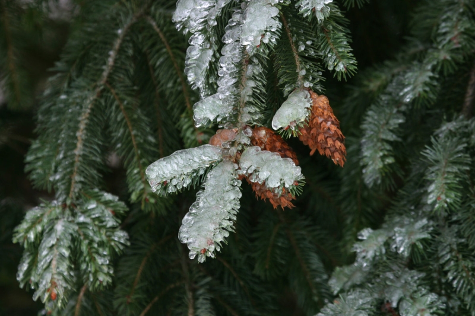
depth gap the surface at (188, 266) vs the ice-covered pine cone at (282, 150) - 15 centimetres
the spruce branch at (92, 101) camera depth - 42 centimetres
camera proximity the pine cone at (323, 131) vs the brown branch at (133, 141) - The pine cone
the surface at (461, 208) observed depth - 37 centimetres
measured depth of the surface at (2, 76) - 57 centimetres
